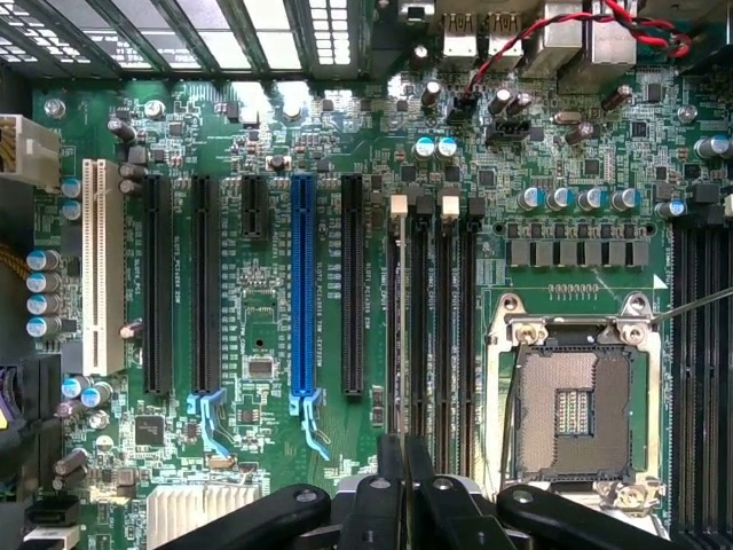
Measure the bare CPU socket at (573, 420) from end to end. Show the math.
Actual size: about 5.8 cm
Edges: (572, 480), (575, 347)
Size in pixels = sqrt((575 - 572)^2 + (480 - 347)^2) = 133 px
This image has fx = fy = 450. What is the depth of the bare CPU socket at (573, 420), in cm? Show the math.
Depth = focal length * actual size / size in pixels = 450 * 5.8 / 133 = 19.6 cm
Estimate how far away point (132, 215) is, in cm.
19.0
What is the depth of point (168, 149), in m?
0.191
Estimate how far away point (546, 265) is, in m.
0.189
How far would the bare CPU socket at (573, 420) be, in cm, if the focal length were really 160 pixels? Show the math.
Depth = focal length * actual size / size in pixels = 160 * 5.8 / 133 = 7.0 cm
